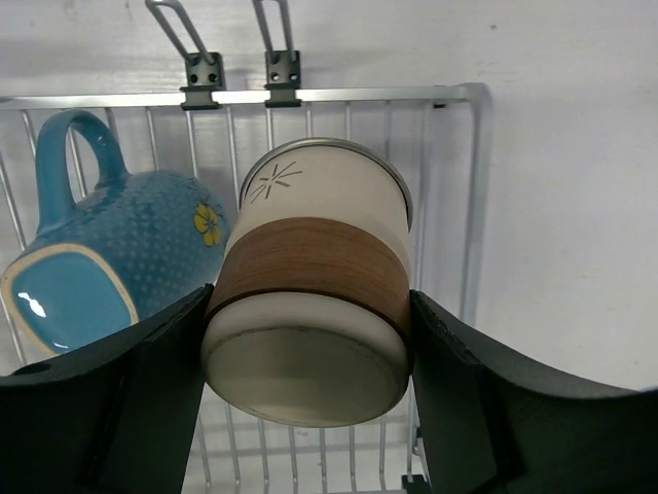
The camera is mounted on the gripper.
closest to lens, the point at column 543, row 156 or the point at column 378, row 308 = The point at column 378, row 308.
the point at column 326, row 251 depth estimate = 4.5 inches.
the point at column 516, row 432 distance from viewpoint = 2.5 inches.
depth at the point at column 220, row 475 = 15.1 inches.
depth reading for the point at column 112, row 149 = 8.7 inches.
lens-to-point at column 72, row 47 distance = 10.3 inches.
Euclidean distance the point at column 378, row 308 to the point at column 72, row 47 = 11.0 inches.
